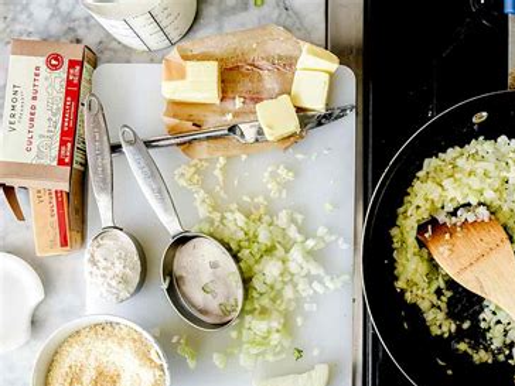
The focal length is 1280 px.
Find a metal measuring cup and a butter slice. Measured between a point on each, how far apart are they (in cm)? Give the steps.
Metal measuring cup: pixel (176, 234), depth ≈ 114.6 cm
Butter slice: pixel (195, 84), depth ≈ 115.7 cm
Difference across the image ≈ 13.7 cm
Depth difference = 115.7 − 114.6 = 1.1 cm
Straight-line distance = √(difference across the image² + depth difference²) = √(13.7² + 1.1²) = 13.7 cm
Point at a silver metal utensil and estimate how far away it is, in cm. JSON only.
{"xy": [242, 130], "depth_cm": 116.3}
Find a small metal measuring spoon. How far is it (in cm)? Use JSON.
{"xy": [106, 187], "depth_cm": 114.3}
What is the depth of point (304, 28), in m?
1.199
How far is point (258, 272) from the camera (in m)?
1.168
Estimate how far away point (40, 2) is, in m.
1.216
